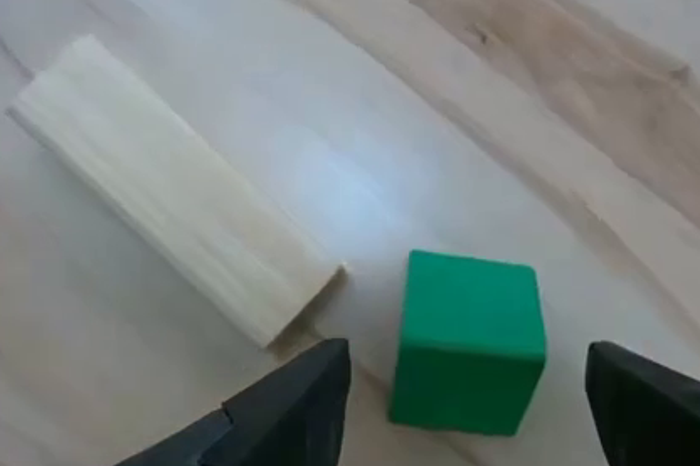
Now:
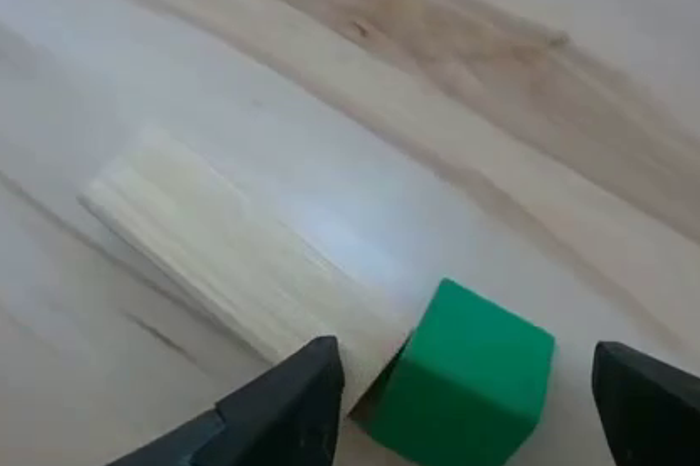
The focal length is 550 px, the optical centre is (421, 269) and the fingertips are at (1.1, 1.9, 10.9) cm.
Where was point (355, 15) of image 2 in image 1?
[477, 20]
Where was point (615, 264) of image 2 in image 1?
out of view
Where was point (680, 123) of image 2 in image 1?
out of view
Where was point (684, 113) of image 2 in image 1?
out of view
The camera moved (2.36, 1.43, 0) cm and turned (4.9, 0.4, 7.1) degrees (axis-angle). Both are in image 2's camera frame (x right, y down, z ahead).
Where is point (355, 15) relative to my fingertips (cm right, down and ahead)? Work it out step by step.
Same point in image 1: (477, 20)
Lens distortion: small
With the camera's turn undone = (477, 20) rotated by (-4.9, -0.4, -7.1) degrees = (444, 70)
Shift in x = 444 − 355 = 89 px
Pixels from centre = 444 − 421 = 23 px
Depth = (focal length × move right − pixels from centre × move ahead) / shift = (550 × 2.36 − 23 × 0) / 89 = (1298 − 0) / 89 = 1298 / 89 = 14.6 cm
Right of the camera = (x − centre x) × depth / focal length = (355 − 421) × 14.6 / 550 = -1.8 cm
Down from the camera = (y − centre y) × depth / focal length = (15 − 269) × 14.6 / 550 = -6.7 cm
Offset = (right, down, depth) − fingertips = (-1.8, -6.7, 14.6) − (1.1, 1.9, 10.9) = (-2.9, -8.6, 3.7) cm
Between the fingers? no
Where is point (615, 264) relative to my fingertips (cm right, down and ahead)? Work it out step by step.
Same point in image 1: out of view, so can't triangulate
Estimated depth ≈ 13.7 cm
Right of the camera = (x − centre x) × depth / focal length = (615 − 421) × 13.7 / 550 = 4.8 cm
Down from the camera = (y − centre y) × depth / focal length = (264 − 269) × 13.7 / 550 = -0.1 cm
Offset = (right, down, depth) − fingertips = (4.8, -0.1, 13.7) − (1.1, 1.9, 10.9) = (3.7, -2.0, 2.8) cm
Between the fingers? no
